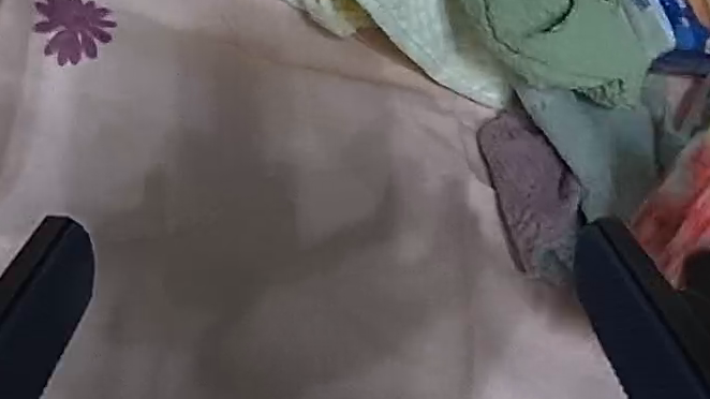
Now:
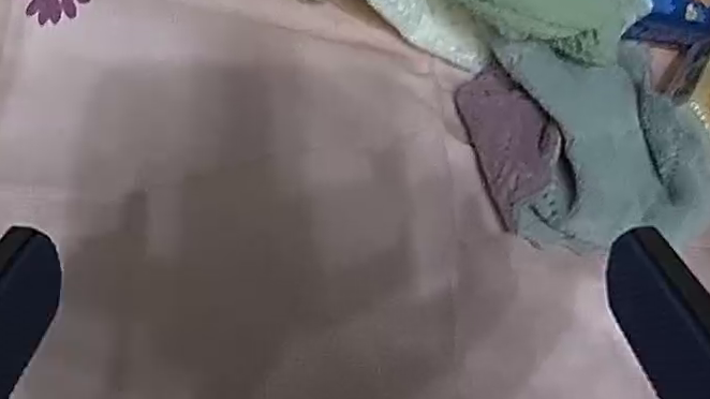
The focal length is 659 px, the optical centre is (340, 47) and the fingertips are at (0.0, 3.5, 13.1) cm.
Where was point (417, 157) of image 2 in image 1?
[439, 197]
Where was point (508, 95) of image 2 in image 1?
[531, 140]
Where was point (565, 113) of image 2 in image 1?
[585, 159]
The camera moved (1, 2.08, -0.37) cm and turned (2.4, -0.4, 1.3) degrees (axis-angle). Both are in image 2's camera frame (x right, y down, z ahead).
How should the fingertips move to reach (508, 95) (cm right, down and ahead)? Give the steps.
Same point in image 1: (531, 140)
Lens distortion: small
Without the rotation = (531, 140) rotated by (-2.4, 0.4, -1.3) degrees = (540, 164)
Parallax in y = 164 - 95 = 69 px
Pixels from centre = 164 - 47 = 117 px
Depth = (focal length * move down - pixels from centre * move ahead) / parallax = (659 * 2.08 - 117 * (-0.37)) / 69 = (1370.72 - (-43.29)) / 69 = 1414.01 / 69 = 20.5 cm
Right of the camera = (x - centre x) * depth / focal length = (508 - 340) * 20.5 / 659 = 5.2 cm
Down from the camera = (y - centre y) * depth / focal length = (95 - 47) * 20.5 / 659 = 1.5 cm
From the fingertips = (right, down, depth) - fingertips = (5.2, 1.5, 20.5) - (0.0, 3.5, 13.1) = (5.2, -2.0, 7.4) cm
Between the fingers? no
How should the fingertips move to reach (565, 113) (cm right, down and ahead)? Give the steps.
Same point in image 1: (585, 159)
Lens distortion: large, but it mostly cancels out here
Without the rotation = (585, 159) rotated by (-2.4, 0.4, -1.3) degrees = (595, 182)
Parallax in y = 182 - 113 = 69 px
Pixels from centre = 182 - 47 = 135 px
Depth = (focal length * move down - pixels from centre * move ahead) / parallax = (659 * 2.08 - 135 * (-0.37)) / 69 = (1370.72 - (-49.95)) / 69 = 1420.67 / 69 = 20.6 cm
Right of the camera: about 7.4 cm
Down from the camera: about 2.1 cm
From the fingertips = (right, down, depth) - fingertips = (7.4, 2.1, 20.6) - (0.0, 3.5, 13.1) = (7.4, -1.4, 7.5) cm
Between the fingers? no
